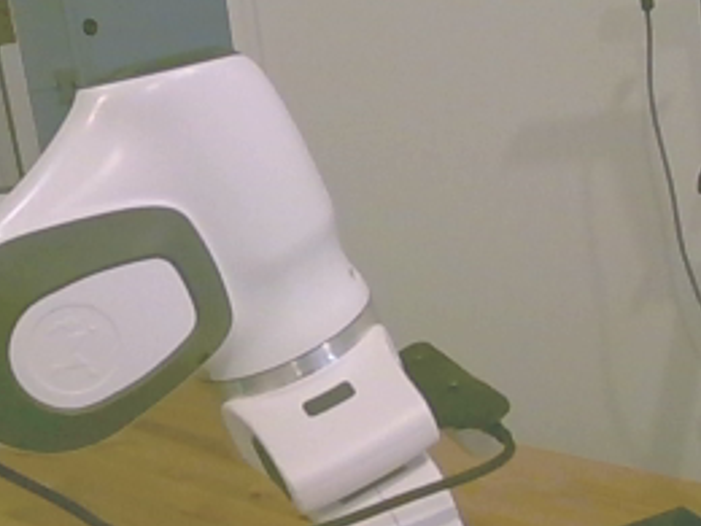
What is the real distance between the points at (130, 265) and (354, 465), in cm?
11.2
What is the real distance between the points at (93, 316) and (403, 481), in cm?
13.4
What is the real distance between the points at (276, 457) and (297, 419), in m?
0.02
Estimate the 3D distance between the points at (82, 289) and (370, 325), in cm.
13.0
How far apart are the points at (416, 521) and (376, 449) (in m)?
0.03
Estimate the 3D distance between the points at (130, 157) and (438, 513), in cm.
18.0
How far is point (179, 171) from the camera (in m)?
0.41
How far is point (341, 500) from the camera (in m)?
0.40
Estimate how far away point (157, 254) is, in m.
0.39
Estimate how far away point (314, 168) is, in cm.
44.1
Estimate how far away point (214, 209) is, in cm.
41.3
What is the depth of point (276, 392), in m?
0.43
